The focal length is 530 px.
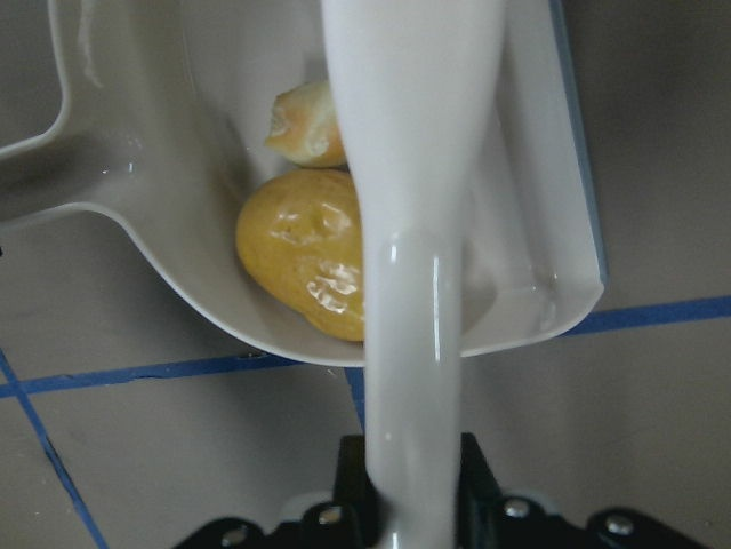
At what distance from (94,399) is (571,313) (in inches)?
11.34

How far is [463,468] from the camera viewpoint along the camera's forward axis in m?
0.14

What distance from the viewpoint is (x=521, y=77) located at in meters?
0.20

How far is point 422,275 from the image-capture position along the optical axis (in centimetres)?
12.6

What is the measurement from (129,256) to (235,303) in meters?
0.10

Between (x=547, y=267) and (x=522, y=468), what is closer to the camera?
(x=547, y=267)

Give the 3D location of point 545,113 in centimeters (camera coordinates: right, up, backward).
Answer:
(6.9, 6.3, -20.7)

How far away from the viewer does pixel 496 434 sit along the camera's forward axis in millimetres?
270

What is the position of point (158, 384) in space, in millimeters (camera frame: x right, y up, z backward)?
(-124, -65, -316)

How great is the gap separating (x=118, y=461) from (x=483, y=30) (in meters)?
0.35

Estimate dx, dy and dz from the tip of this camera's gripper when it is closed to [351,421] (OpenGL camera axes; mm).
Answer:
(-21, -22, -130)

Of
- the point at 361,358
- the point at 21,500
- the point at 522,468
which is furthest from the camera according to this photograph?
the point at 21,500

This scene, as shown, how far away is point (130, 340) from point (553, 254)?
23.6cm

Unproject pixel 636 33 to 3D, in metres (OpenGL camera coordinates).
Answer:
(0.097, 0.088, -0.191)

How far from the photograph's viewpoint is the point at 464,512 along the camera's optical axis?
0.14 m

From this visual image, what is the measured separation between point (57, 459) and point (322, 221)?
30.0 centimetres

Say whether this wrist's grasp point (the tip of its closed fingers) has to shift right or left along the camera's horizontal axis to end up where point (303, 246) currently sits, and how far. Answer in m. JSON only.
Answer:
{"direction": "left", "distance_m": 0.036}

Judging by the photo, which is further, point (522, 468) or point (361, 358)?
point (522, 468)

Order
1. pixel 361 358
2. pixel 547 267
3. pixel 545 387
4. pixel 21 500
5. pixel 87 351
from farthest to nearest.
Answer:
1. pixel 21 500
2. pixel 87 351
3. pixel 545 387
4. pixel 547 267
5. pixel 361 358

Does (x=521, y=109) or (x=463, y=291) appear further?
(x=463, y=291)

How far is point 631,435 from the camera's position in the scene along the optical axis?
252 millimetres

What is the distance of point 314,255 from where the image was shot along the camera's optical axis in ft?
0.65

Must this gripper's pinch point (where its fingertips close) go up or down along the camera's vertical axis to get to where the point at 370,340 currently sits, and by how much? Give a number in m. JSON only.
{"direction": "up", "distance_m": 0.042}

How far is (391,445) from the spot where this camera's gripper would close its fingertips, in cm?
3.6

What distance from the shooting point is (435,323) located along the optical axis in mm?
128

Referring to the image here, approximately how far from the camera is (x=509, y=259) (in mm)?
231

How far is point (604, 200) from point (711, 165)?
39 millimetres
